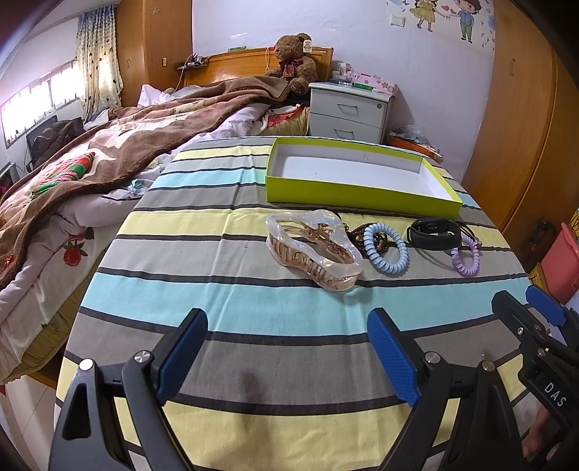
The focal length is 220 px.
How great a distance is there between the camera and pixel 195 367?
130 mm

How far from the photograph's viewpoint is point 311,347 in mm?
146

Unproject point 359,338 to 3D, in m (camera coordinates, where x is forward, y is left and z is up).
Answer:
(0.151, -0.054, -0.066)

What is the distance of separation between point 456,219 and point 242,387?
34.4 cm

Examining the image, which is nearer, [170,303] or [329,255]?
[170,303]

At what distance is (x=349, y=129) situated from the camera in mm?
958

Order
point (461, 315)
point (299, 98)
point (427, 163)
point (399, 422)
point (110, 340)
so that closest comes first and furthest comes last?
point (399, 422)
point (110, 340)
point (461, 315)
point (427, 163)
point (299, 98)

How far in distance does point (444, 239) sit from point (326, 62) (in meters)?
1.443

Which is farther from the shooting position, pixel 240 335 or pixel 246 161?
pixel 246 161

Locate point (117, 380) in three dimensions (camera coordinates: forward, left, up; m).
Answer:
(0.054, 0.063, -0.049)

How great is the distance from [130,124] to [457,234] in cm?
149.3

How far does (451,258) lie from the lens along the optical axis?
0.686 feet

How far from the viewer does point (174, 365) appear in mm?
72

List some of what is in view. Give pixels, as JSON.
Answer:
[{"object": "dark beaded bracelet", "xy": [358, 232]}]

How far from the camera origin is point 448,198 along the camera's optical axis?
0.883 feet

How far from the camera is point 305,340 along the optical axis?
0.492 ft

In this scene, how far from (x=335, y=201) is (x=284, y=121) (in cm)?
86.6

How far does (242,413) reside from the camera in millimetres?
111
